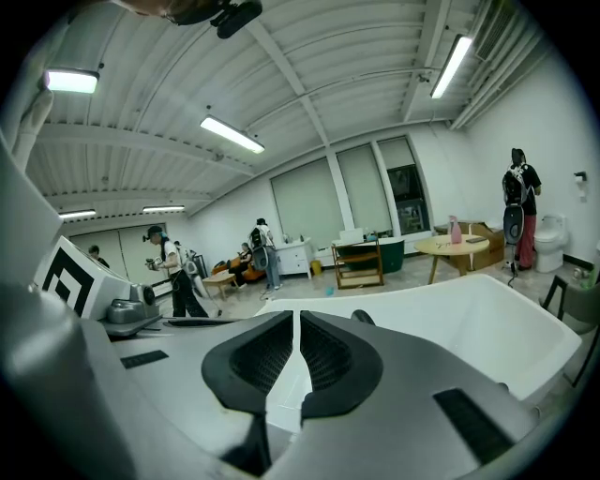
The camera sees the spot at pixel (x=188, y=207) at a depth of 4.16 m.
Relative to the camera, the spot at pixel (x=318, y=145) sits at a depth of 2.54 m.
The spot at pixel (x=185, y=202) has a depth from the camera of 3.68 m.
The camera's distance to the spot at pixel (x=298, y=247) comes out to 2.79 m.
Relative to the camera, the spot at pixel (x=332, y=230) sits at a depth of 3.06 m.
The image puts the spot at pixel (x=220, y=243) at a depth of 4.13 m.
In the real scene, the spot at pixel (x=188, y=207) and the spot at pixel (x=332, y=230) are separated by 4.78 m, point to point.
